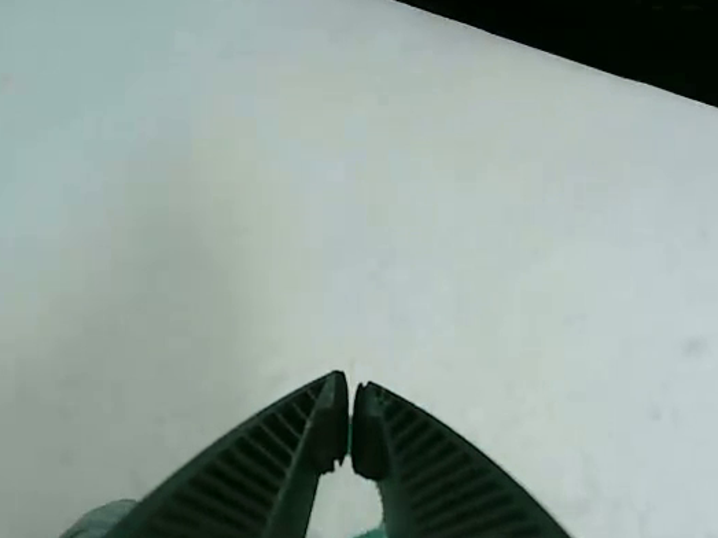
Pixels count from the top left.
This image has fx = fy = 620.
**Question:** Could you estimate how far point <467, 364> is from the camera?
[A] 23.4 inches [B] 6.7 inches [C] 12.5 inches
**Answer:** [C] 12.5 inches

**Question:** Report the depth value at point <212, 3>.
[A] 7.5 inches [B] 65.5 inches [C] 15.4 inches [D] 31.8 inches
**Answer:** [C] 15.4 inches

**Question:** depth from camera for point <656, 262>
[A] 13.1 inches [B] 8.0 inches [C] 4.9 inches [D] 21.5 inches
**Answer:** [A] 13.1 inches

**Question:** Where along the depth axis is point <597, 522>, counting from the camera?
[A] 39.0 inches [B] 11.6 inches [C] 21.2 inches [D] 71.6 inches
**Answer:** [B] 11.6 inches

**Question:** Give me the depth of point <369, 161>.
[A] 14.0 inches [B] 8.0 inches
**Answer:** [A] 14.0 inches

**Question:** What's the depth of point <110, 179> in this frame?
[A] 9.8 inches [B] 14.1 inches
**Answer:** [B] 14.1 inches

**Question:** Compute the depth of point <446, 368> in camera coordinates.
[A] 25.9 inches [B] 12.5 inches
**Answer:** [B] 12.5 inches

